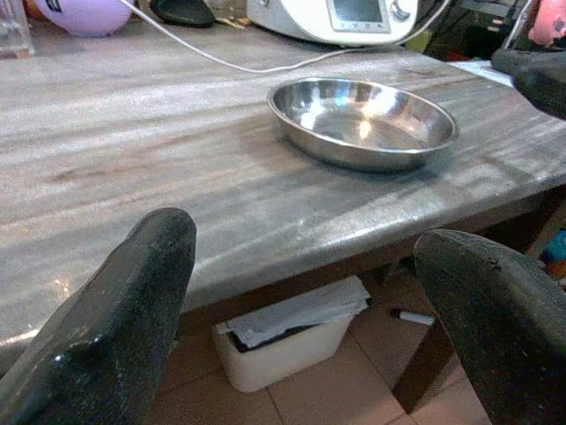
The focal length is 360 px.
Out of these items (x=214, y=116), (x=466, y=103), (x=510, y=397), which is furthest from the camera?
(x=466, y=103)

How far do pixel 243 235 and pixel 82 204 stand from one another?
99mm

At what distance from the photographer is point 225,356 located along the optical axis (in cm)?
75.0

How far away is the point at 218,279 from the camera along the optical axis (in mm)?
182

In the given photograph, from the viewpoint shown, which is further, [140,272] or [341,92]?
[341,92]

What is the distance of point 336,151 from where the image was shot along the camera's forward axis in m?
0.257

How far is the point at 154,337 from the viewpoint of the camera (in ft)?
0.238

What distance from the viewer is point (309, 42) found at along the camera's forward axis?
620 millimetres

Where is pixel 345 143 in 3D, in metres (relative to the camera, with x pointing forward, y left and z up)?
(0.249, -0.041, 0.048)

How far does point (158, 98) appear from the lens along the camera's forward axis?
1.163 ft

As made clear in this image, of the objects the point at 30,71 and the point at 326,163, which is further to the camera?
the point at 30,71

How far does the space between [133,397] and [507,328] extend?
7.1 cm

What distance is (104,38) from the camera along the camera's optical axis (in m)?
0.518

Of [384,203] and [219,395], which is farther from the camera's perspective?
[219,395]

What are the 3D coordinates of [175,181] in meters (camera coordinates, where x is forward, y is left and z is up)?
(0.242, 0.075, 0.021)

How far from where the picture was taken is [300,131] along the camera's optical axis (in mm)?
262

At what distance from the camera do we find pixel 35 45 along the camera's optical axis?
0.461 metres

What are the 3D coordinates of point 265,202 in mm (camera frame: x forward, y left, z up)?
(233, 13, 7)

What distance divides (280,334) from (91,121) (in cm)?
56.3

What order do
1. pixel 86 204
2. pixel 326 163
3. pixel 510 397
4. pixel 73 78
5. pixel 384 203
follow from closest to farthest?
pixel 510 397 < pixel 86 204 < pixel 384 203 < pixel 326 163 < pixel 73 78

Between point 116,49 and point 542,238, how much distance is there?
2.071ft

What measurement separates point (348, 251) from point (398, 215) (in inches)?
1.80

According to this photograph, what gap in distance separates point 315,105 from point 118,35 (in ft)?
1.272
